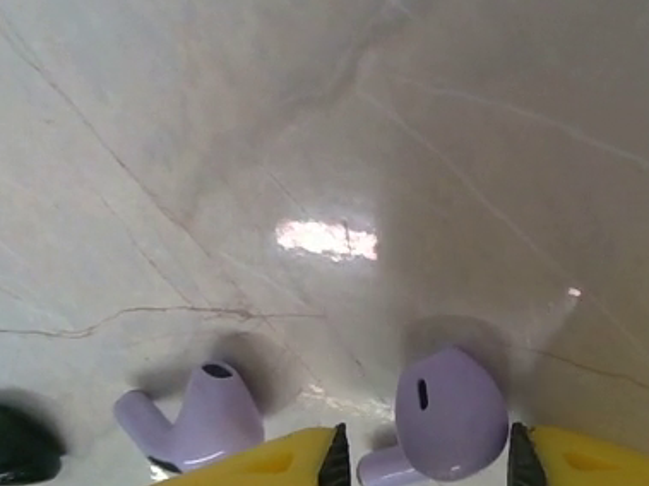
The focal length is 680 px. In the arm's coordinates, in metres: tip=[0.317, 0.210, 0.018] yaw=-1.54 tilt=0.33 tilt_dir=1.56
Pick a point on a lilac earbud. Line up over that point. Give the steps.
Lilac earbud: at (449, 403)
Going straight down, the gripper lands at: (427, 461)
Error right in the picture ~ 0.003 m
Error up in the picture ~ 0.011 m
Picture right, in the arm's axes = (cos(yaw), sin(yaw)) = (cos(-1.54), sin(-1.54)) = (0.031, -1.000)
Picture up, in the arm's axes = (-sin(yaw), cos(yaw)) = (1.000, 0.031)
Move = error right * picture right + error up * picture up = 0.003 * (0.031, -1.000) + 0.011 * (1.000, 0.031) = (0.011, -0.003) m
Target = tip + move = (0.317, 0.210) + (0.011, -0.003) = (0.328, 0.207) m
Length of the move = sqrt(0.011**2 + (-0.003)**2) = 0.011 m
Lined up before moving (within 0.02 m)? 0.011 < 0.02, so yes
